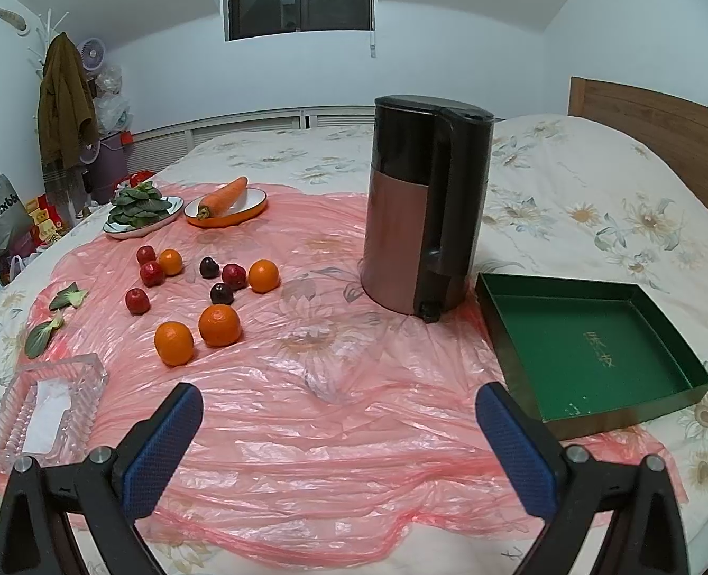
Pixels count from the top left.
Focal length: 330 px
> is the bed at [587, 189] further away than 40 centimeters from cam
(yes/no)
Yes.
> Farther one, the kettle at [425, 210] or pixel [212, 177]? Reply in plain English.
Given the kettle at [425, 210] and pixel [212, 177], the farther one from the lens is pixel [212, 177].
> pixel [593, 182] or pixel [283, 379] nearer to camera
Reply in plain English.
When pixel [593, 182] and pixel [283, 379] are compared by distance to the camera, the closer is pixel [283, 379].
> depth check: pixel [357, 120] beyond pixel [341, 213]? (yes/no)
Yes.
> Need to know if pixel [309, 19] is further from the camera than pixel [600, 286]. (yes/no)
Yes.
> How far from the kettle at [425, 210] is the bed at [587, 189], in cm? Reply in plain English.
The Euclidean distance from the bed at [587, 189] to the kettle at [425, 210] measures 63.6 centimeters.
